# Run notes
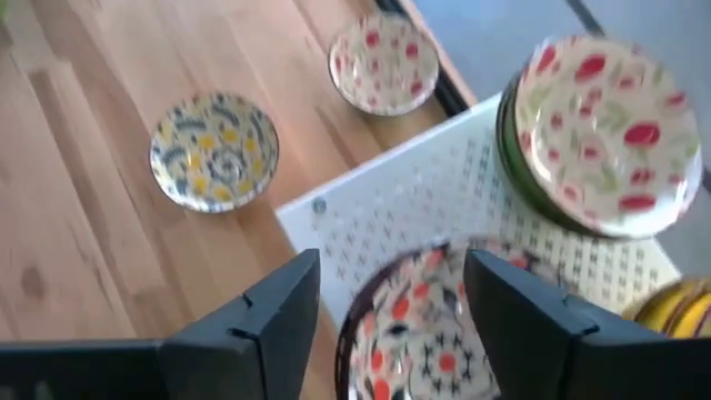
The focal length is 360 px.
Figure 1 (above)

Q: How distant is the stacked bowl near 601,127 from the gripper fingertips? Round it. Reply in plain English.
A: Measured from the fingertips, the stacked bowl near 601,127 is 21 centimeters away.
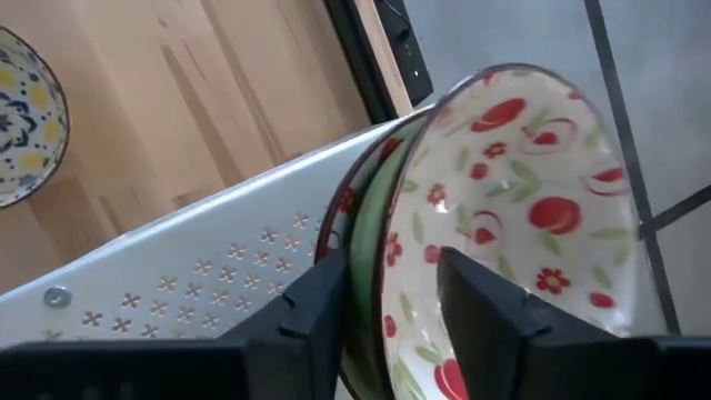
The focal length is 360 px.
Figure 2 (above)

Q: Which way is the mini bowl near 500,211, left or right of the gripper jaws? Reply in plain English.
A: With the gripper as reference, the mini bowl near 500,211 sits to the right.
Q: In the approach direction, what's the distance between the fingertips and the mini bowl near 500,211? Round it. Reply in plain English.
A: Along where the gripper points, the separation between its tips and the mini bowl near 500,211 is 5 centimeters.
